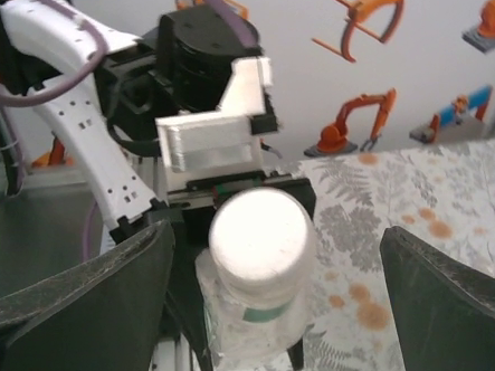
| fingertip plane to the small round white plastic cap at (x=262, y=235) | 0.3 in. |
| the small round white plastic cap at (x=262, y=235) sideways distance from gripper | 0.2 in to the left. |
